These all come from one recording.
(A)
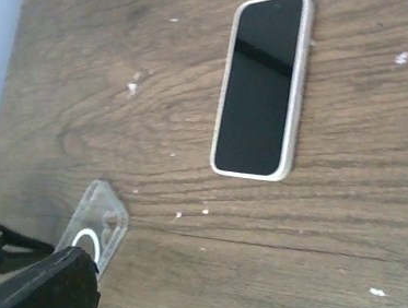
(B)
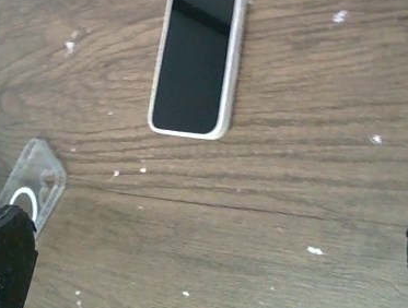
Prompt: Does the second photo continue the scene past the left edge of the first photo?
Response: No.

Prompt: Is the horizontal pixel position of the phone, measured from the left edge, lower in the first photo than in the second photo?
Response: No.

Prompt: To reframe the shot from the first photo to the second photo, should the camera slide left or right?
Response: Right.

